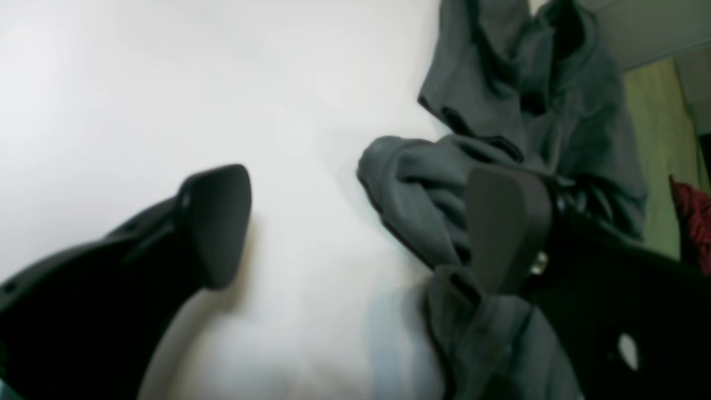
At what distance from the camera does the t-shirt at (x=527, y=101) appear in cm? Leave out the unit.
27.5
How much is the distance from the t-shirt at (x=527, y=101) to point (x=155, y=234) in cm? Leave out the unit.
30.4
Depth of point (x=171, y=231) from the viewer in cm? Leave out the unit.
6.7
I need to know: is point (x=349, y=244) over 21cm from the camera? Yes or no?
No
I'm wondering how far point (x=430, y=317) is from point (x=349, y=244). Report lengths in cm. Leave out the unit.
6.8
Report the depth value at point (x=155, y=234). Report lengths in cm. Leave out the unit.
6.4
